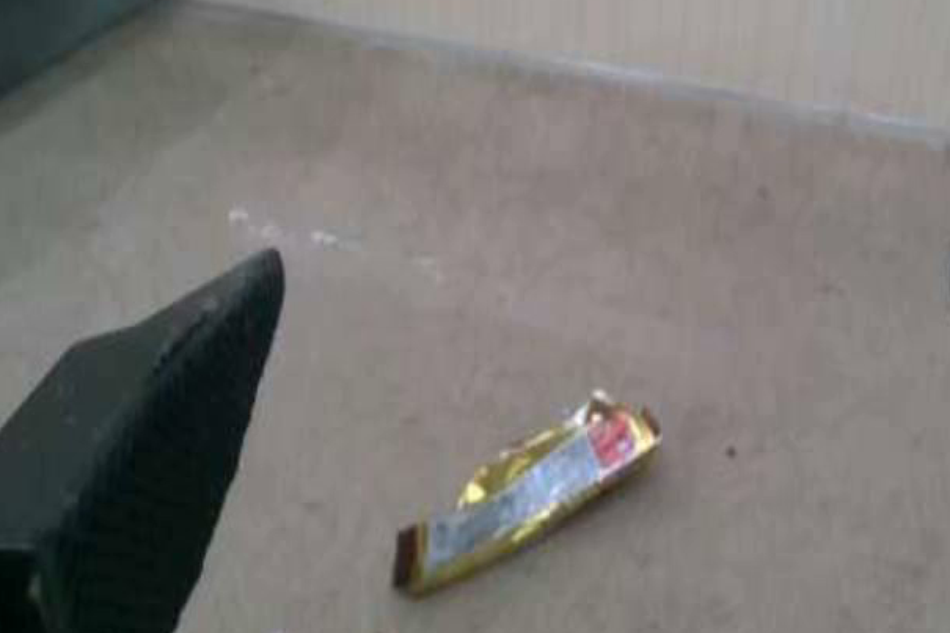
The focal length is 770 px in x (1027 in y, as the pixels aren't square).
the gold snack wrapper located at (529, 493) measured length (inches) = 7.6
